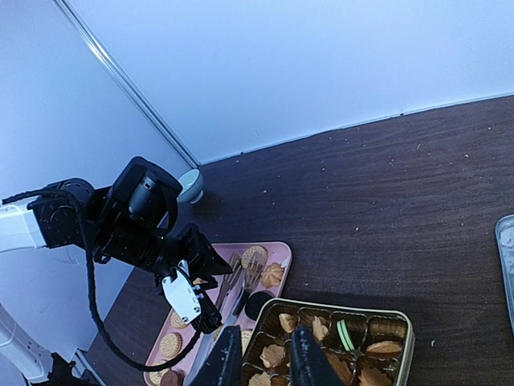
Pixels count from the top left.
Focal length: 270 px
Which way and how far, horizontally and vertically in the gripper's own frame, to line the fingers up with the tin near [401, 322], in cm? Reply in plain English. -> Go 14 cm to the right and 12 cm down.
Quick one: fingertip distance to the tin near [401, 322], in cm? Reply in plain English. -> The tin is 20 cm away.
